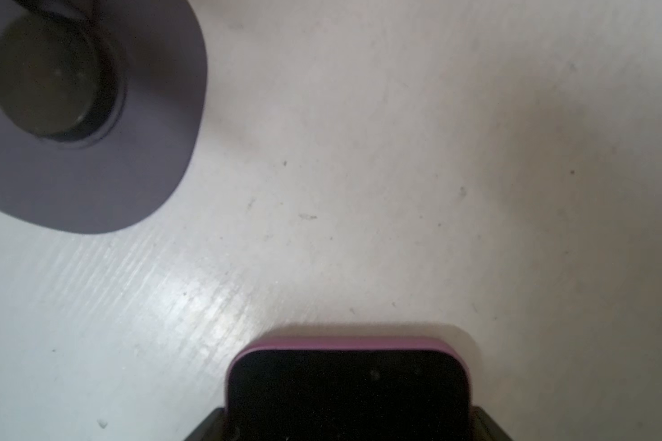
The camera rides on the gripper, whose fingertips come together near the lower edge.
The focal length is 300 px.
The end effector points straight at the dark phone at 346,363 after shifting 0.0 cm right and 2.5 cm up.
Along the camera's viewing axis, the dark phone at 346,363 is 8.5 cm out.
